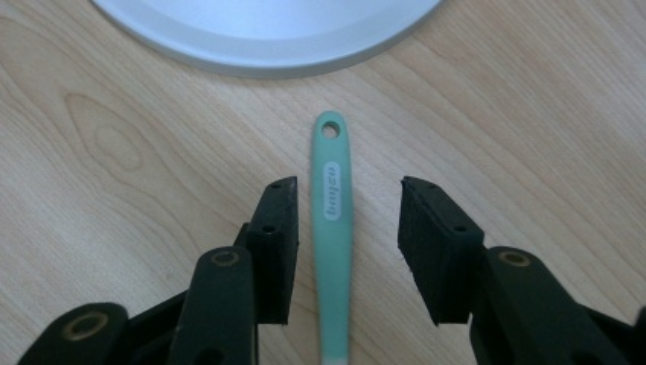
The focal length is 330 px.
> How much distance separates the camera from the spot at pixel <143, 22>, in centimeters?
13.7
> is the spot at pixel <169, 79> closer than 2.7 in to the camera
no
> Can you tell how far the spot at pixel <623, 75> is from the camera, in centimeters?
15.6
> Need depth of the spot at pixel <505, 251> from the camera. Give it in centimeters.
7.1
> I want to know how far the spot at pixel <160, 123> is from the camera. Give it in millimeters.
145
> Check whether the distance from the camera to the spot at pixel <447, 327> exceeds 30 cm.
no
